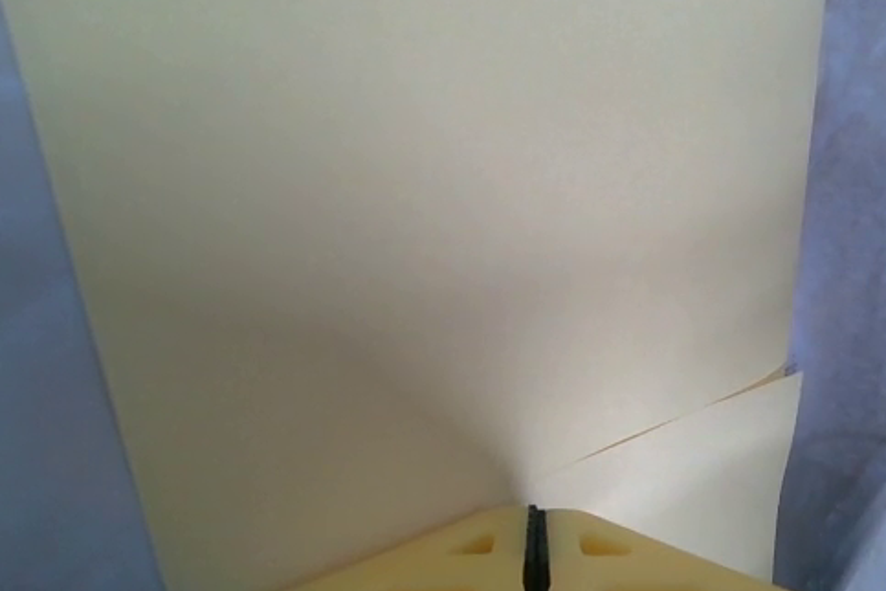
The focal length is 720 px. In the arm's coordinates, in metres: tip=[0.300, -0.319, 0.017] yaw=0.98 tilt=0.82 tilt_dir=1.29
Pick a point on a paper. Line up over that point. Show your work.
Paper: at (446, 109)
Where the gripper would land: (518, 532)
Gap right in the picture ≈ -0.011 m
Gap up in the picture ≈ 0.054 m
Picture right, in the arm's axes = (cos(yaw), sin(yaw)) = (cos(0.98), sin(0.98)) = (0.557, 0.830)
Picture up, in the arm's axes = (-sin(yaw), cos(yaw)) = (-0.830, 0.557)
Move = gap right × picture right + gap up × picture up = -0.011 × (0.557, 0.830) + 0.054 × (-0.830, 0.557) = (-0.051, 0.021) m
Goal = tip + move = (0.300, -0.319) + (-0.051, 0.021) = (0.249, -0.298) m
Length of the move = √((-0.051)² + 0.021²) = 0.055 m
Lined up before the move (within 0.02 m)? 0.055 ≥ 0.02, so no
